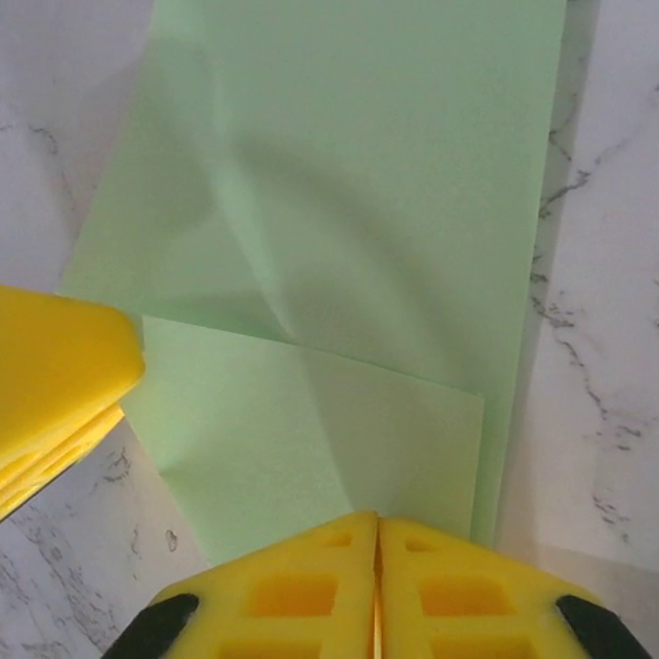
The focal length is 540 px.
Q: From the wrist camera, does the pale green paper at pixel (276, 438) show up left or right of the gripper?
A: I'd say left.
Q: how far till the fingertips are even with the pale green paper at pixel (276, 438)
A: Approximately 16 millimeters.
